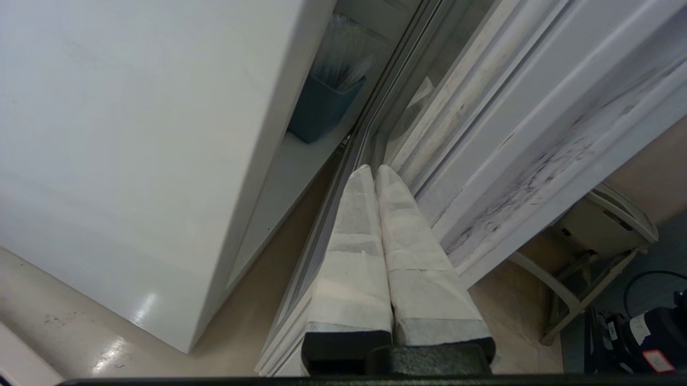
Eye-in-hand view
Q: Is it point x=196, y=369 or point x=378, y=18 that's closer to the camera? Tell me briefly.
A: Checking point x=196, y=369 against point x=378, y=18, the one with less depth is point x=196, y=369.
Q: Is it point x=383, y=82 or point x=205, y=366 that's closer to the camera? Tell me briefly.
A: Checking point x=383, y=82 against point x=205, y=366, the one with less depth is point x=205, y=366.
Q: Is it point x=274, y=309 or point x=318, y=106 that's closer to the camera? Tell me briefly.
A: Checking point x=274, y=309 against point x=318, y=106, the one with less depth is point x=274, y=309.
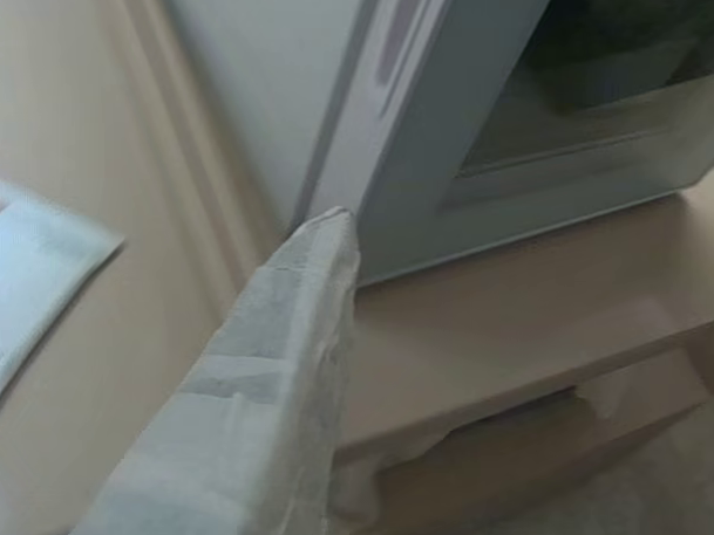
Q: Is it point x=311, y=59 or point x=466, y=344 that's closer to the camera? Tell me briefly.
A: Checking point x=311, y=59 against point x=466, y=344, the one with less depth is point x=311, y=59.
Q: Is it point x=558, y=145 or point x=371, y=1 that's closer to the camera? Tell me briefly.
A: Checking point x=558, y=145 against point x=371, y=1, the one with less depth is point x=371, y=1.
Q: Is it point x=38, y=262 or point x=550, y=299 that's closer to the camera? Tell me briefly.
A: Checking point x=38, y=262 against point x=550, y=299, the one with less depth is point x=38, y=262.
